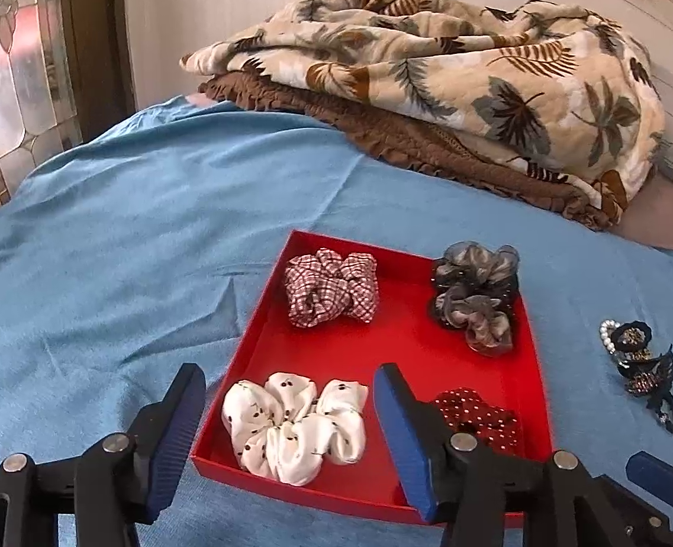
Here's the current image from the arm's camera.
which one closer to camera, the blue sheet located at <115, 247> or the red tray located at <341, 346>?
The red tray
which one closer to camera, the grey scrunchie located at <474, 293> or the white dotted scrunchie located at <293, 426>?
The white dotted scrunchie
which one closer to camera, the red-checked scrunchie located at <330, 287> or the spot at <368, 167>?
The red-checked scrunchie located at <330, 287>
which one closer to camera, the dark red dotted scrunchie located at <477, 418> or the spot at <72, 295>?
The dark red dotted scrunchie located at <477, 418>
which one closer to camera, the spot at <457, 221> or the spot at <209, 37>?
The spot at <457, 221>
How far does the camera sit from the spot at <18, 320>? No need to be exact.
25 cm
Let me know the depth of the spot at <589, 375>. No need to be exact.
31 cm
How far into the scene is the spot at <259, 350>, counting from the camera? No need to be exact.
28 cm
